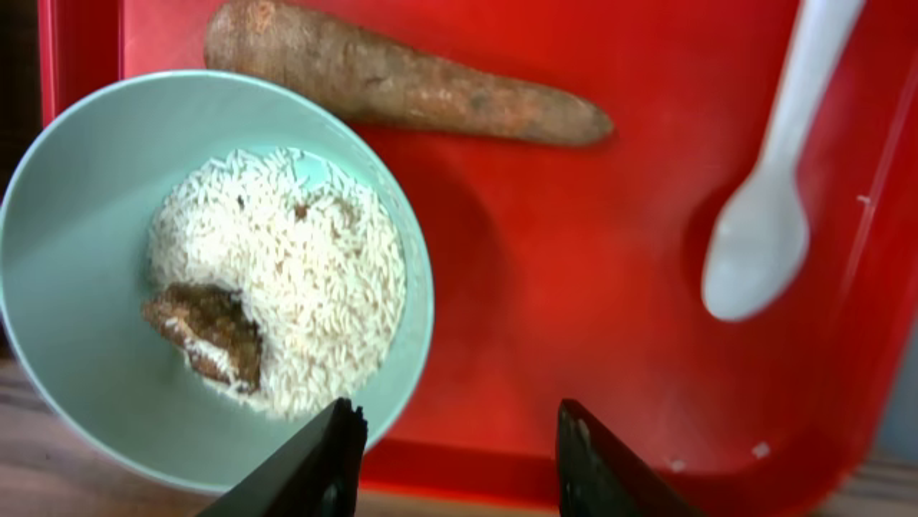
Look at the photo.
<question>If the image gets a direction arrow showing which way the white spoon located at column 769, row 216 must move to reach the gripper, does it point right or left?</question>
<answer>left</answer>
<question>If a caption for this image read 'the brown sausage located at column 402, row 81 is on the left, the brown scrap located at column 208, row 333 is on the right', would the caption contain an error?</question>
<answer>yes</answer>
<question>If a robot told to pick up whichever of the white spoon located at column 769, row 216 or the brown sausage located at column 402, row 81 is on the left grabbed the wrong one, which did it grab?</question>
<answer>the white spoon</answer>
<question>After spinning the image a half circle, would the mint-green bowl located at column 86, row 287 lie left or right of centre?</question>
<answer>right</answer>
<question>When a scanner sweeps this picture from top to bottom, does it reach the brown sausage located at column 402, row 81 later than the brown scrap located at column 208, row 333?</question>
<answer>no</answer>
